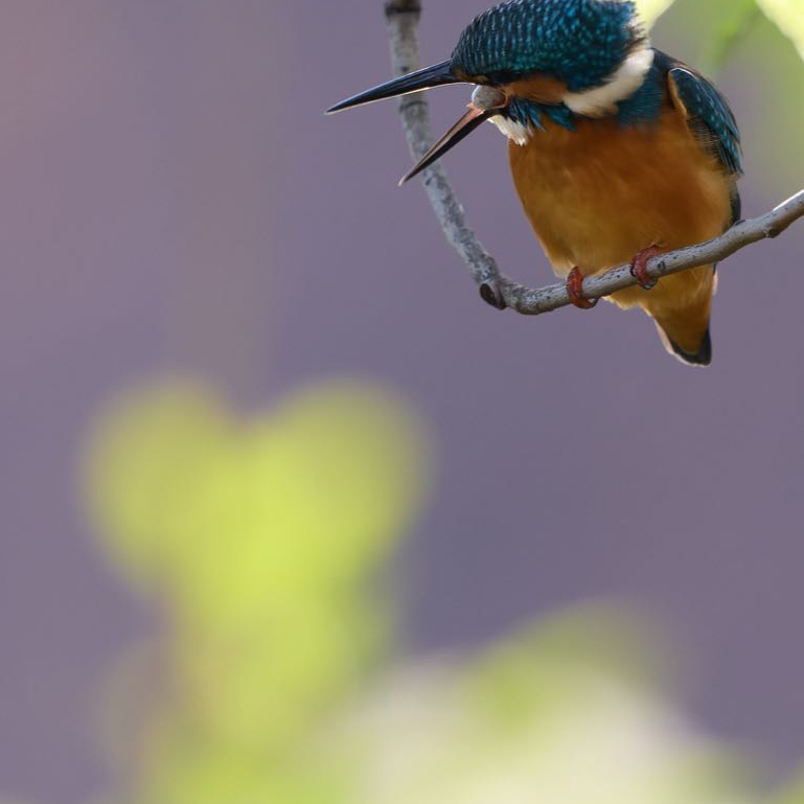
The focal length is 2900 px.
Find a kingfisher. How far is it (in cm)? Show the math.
Pixel: (597, 147)
Opposite edges: (486, 15), (709, 362)
Size in pixels = √((709 − 486)² + (362 − 15)²) = 412 px
Actual size ≈ 9.5 cm
Distance = focal length × actual size / size in pixels = 2900 × 9.5 / 412 = 66.9 cm
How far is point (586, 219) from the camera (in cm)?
67.8
